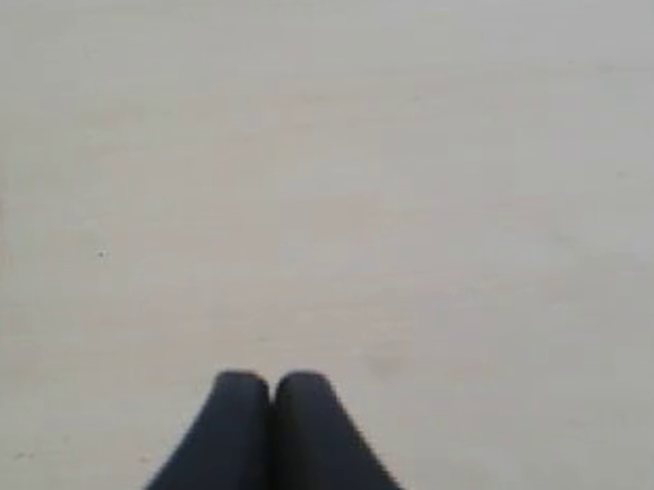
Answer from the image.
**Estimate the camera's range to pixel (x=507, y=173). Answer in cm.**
48.2

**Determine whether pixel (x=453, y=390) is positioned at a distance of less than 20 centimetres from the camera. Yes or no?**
no

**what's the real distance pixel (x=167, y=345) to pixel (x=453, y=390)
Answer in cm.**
10.8

